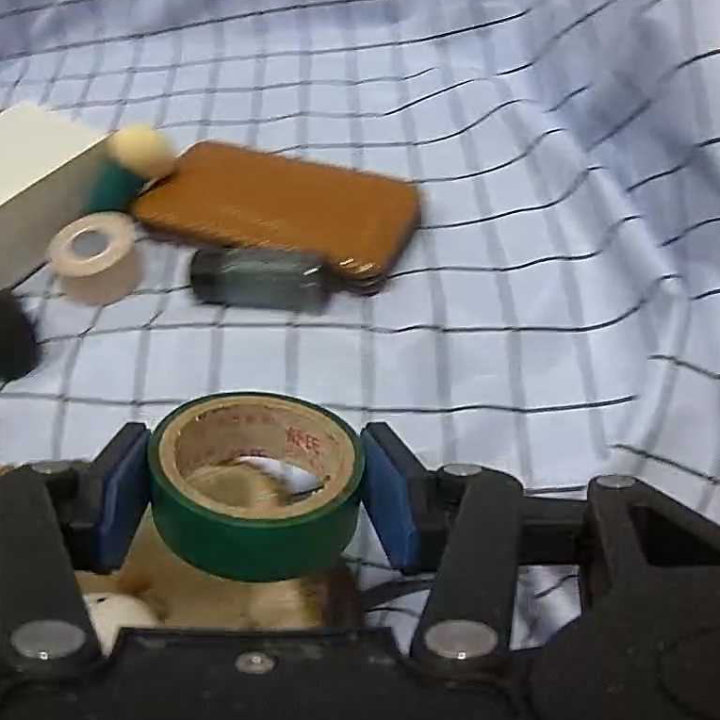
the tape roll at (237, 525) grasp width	3.6 centimeters
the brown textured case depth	39.4 centimeters
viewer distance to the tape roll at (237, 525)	11.1 centimeters
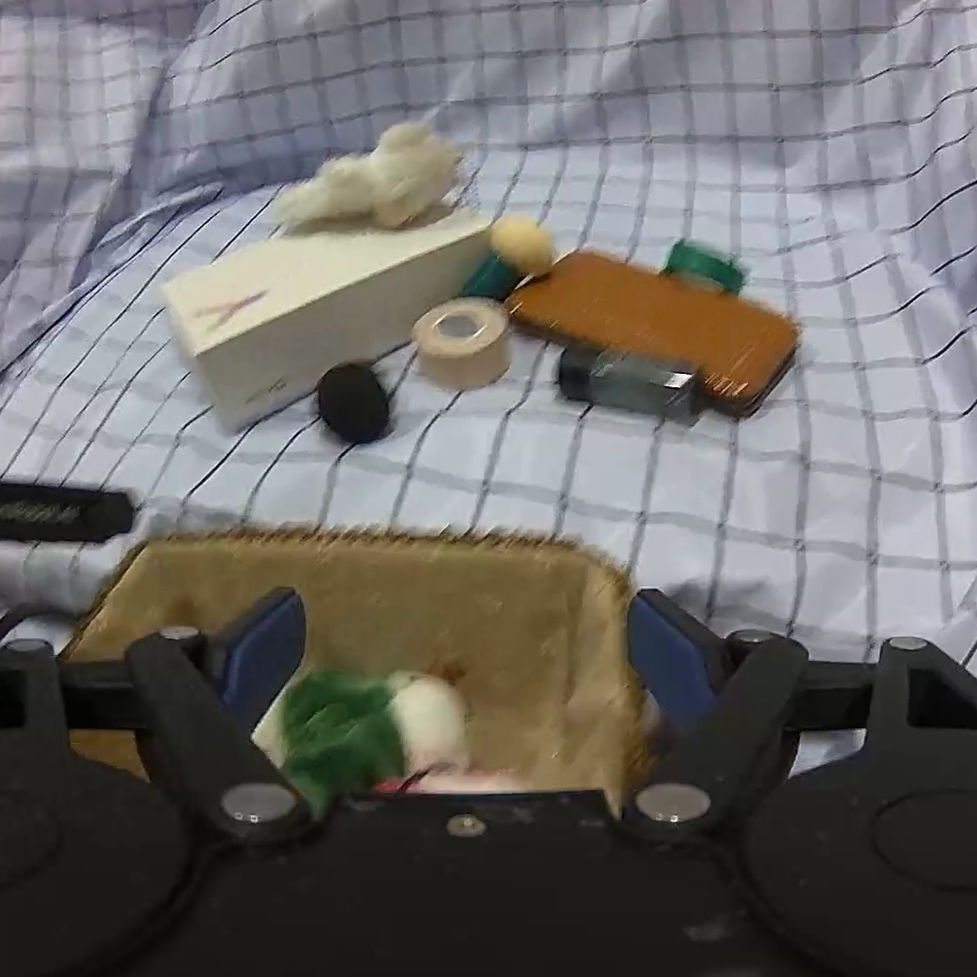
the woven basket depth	27.9 centimeters
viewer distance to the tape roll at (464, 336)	37.6 centimeters
